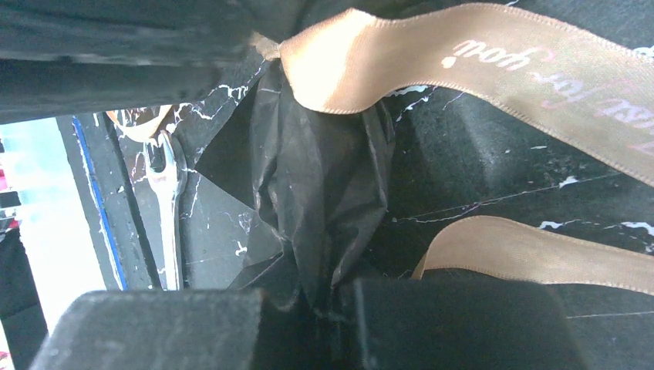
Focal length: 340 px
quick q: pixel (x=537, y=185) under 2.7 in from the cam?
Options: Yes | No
No
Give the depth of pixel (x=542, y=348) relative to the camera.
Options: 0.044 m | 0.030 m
0.030 m
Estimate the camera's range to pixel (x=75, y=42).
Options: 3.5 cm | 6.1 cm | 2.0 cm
6.1 cm
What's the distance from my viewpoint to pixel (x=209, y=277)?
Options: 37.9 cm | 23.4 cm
23.4 cm
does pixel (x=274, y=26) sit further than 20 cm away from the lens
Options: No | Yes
No
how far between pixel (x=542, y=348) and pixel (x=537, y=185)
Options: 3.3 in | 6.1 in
3.3 in
